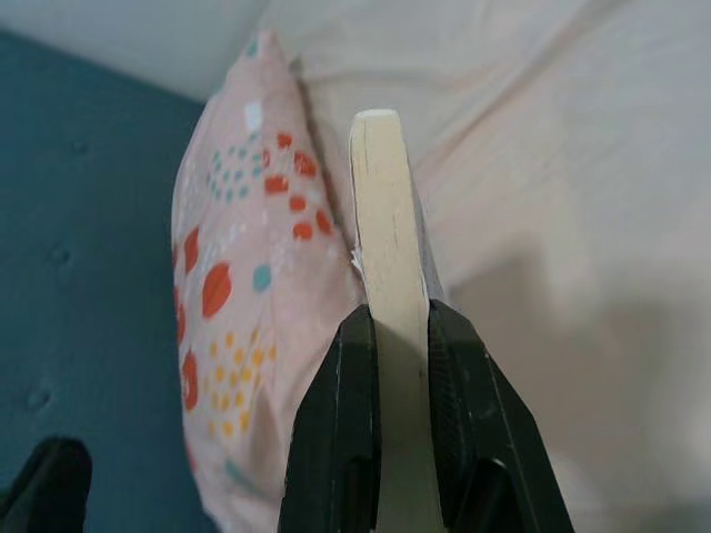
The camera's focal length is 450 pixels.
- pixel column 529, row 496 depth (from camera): 61 mm
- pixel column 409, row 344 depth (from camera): 93 mm
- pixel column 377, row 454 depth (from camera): 69 mm
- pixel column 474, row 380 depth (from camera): 76 mm
